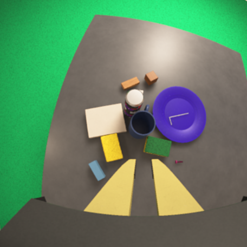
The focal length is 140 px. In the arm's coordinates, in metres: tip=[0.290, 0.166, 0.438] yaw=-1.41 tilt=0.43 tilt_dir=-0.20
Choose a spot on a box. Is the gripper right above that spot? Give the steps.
Box: at (105, 120)
Spot straight below the gripper: (126, 155)
Gap right in the picture ≈ -0.076 m
Gap up in the picture ≈ 0.117 m
Picture right, in the arm's axes = (cos(yaw), sin(yaw)) = (cos(-1.41), sin(-1.41)) = (0.160, -0.987)
Picture up, in the arm's axes = (-sin(yaw), cos(yaw)) = (0.987, 0.160)
Move = gap right × picture right + gap up × picture up = -0.076 × (0.160, -0.987) + 0.117 × (0.987, 0.160) = (0.103, 0.094) m
Target = tip + move = (0.290, 0.166) + (0.103, 0.094) = (0.393, 0.260) m
Length of the move = √(0.103² + 0.094²) = 0.139 m
Lined up (within 0.02 m)? 0.139 ≥ 0.02, so no
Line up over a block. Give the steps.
Block: at (97, 170)
Spot straight below the gripper: (126, 155)
Gap right in the picture ≈ -0.097 m
Gap up in the picture ≈ -0.050 m
Picture right, in the arm's axes = (cos(yaw), sin(yaw)) = (cos(-1.41), sin(-1.41)) = (0.160, -0.987)
Picture up, in the arm's axes = (-sin(yaw), cos(yaw)) = (0.987, 0.160)
Move = gap right × picture right + gap up × picture up = -0.097 × (0.160, -0.987) + (-0.050) × (0.987, 0.160) = (-0.065, 0.088) m
Target = tip + move = (0.290, 0.166) + (-0.065, 0.088) = (0.225, 0.254) m
Length of the move = √((-0.065)² + 0.088²) = 0.109 m
Lined up before the move (within 0.02 m)? 0.109 ≥ 0.02, so no
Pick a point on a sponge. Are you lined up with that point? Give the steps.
Sponge: at (111, 147)
Spot straight below the gripper: (126, 155)
Gap right in the picture ≈ -0.050 m
Gap up in the picture ≈ 0.026 m
Picture right, in the arm's axes = (cos(yaw), sin(yaw)) = (cos(-1.41), sin(-1.41)) = (0.160, -0.987)
Picture up, in the arm's axes = (-sin(yaw), cos(yaw)) = (0.987, 0.160)
Move = gap right × picture right + gap up × picture up = -0.050 × (0.160, -0.987) + 0.026 × (0.987, 0.160) = (0.018, 0.054) m
Target = tip + move = (0.290, 0.166) + (0.018, 0.054) = (0.308, 0.220) m
Length of the move = √(0.018² + 0.054²) = 0.057 m
Lined up (within 0.02 m)? 0.057 ≥ 0.02, so no
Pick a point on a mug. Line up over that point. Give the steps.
Mug: at (142, 123)
Spot straight below the gripper: (126, 155)
Gap right in the picture ≈ 0.053 m
Gap up in the picture ≈ 0.115 m
Picture right, in the arm's axes = (cos(yaw), sin(yaw)) = (cos(-1.41), sin(-1.41)) = (0.160, -0.987)
Picture up, in the arm's axes = (-sin(yaw), cos(yaw)) = (0.987, 0.160)
Move = gap right × picture right + gap up × picture up = 0.053 × (0.160, -0.987) + 0.115 × (0.987, 0.160) = (0.122, -0.034) m
Target = tip + move = (0.290, 0.166) + (0.122, -0.034) = (0.412, 0.132) m
Length of the move = √(0.122² + (-0.034)²) = 0.127 m
Lined up before the move (within 0.02 m)? 0.127 ≥ 0.02, so no
